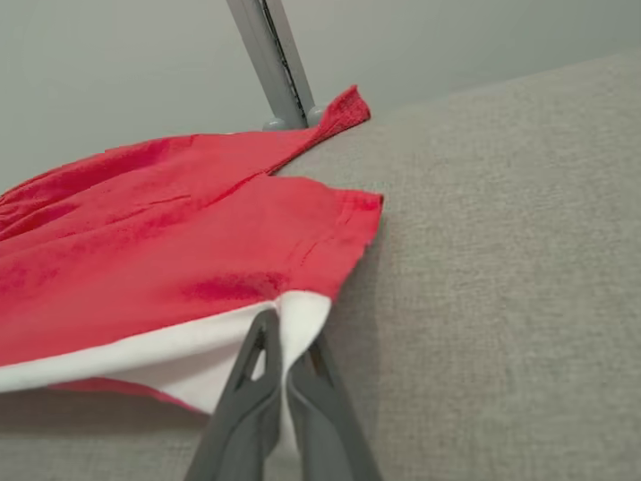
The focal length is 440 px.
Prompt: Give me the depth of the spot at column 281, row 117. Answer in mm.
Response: Estimated at 686 mm.

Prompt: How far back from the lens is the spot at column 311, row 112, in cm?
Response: That's 67.1 cm.

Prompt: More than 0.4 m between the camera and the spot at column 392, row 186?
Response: no

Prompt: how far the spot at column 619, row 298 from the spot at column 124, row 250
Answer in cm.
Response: Best guess: 22.7 cm.

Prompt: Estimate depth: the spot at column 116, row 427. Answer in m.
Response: Somewhere near 0.158 m.

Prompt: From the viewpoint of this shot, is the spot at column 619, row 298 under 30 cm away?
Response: yes

